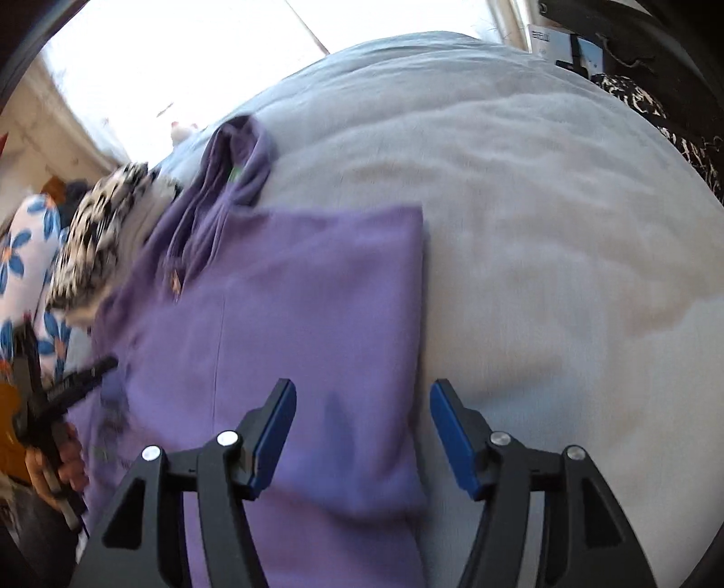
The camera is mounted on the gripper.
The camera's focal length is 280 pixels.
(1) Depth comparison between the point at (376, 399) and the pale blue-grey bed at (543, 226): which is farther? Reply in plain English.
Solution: It would be the pale blue-grey bed at (543, 226).
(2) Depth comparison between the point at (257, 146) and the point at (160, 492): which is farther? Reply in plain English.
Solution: It would be the point at (257, 146).
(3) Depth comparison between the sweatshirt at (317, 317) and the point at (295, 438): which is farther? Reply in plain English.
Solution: It would be the sweatshirt at (317, 317).
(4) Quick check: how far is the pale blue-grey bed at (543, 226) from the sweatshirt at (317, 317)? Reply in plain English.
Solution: 17.6 cm
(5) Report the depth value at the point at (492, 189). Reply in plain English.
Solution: The depth is 19.5 cm.
